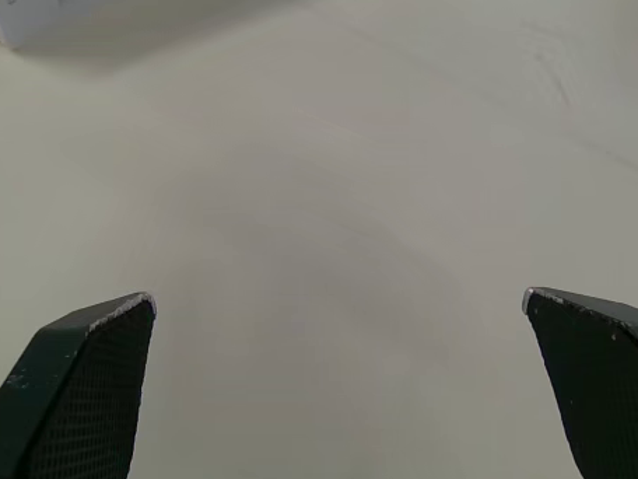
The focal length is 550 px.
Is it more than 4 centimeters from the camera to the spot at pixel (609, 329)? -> Yes
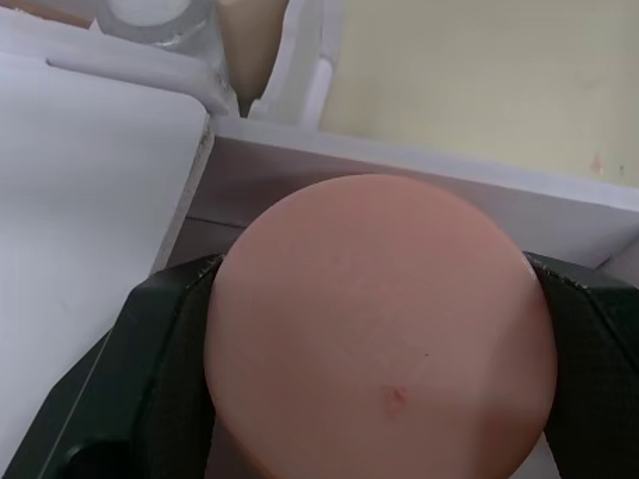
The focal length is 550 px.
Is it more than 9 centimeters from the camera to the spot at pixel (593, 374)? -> No
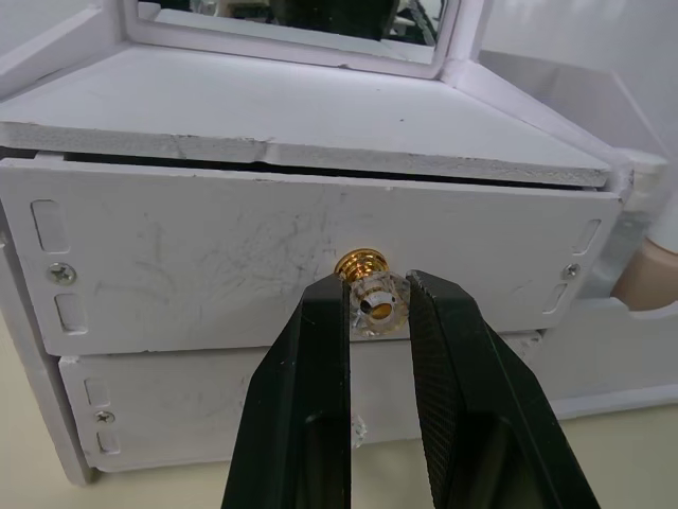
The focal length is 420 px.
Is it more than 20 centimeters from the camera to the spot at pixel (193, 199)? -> No
